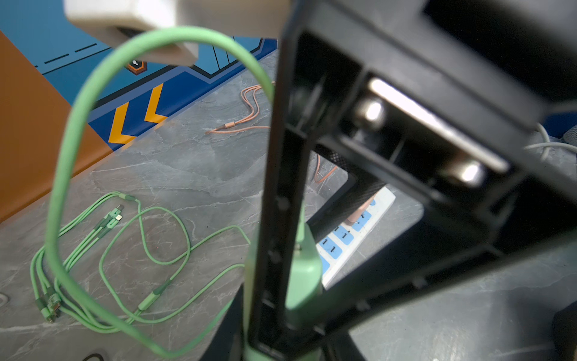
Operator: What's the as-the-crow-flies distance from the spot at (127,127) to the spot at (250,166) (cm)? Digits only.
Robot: 30.5
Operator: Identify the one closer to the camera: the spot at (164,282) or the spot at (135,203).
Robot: spot at (164,282)
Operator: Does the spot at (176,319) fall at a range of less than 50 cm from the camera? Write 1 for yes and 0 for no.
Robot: 1
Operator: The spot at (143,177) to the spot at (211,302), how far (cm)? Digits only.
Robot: 25.3
